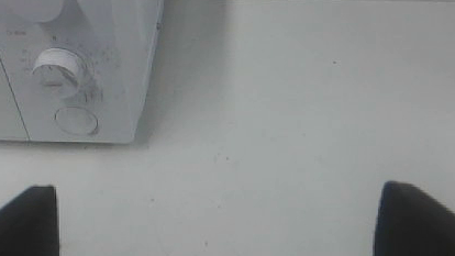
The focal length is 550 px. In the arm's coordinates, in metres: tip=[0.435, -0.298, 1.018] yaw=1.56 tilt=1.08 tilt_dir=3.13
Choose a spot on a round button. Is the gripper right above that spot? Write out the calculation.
Round button: pixel (77, 121)
Where the gripper would land: below the picture
Error right in the picture ≈ -0.107 m
Error up in the picture ≈ 0.227 m
Picture right, in the arm's axes = (cos(yaw), sin(yaw)) = (cos(1.56), sin(1.56)) = (0.011, 1.000)
Picture up, in the arm's axes = (-sin(yaw), cos(yaw)) = (-1.000, 0.011)
Move = error right · picture right + error up · picture up = -0.107 · (0.011, 1.000) + 0.227 · (-1.000, 0.011) = (-0.228, -0.105) m
New position = tip + move = (0.435, -0.298) + (-0.228, -0.105) = (0.207, -0.403) m
Distance to move = √((-0.228)² + (-0.105)²) = 0.251 m
Lined up (within 0.02 m)? 0.251 ≥ 0.02, so no
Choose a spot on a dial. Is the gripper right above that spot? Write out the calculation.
Dial: pixel (59, 71)
Where the gripper would land: below the picture
Error right in the picture ≈ -0.107 m
Error up in the picture ≈ 0.216 m
Picture right, in the arm's axes = (cos(yaw), sin(yaw)) = (cos(1.56), sin(1.56)) = (0.011, 1.000)
Picture up, in the arm's axes = (-sin(yaw), cos(yaw)) = (-1.000, 0.011)
Move = error right · picture right + error up · picture up = -0.107 · (0.011, 1.000) + 0.216 · (-1.000, 0.011) = (-0.217, -0.105) m
New position = tip + move = (0.435, -0.298) + (-0.217, -0.105) = (0.218, -0.403) m
Distance to move = √((-0.217)² + (-0.105)²) = 0.241 m
Lined up (within 0.02 m)? 0.241 ≥ 0.02, so no
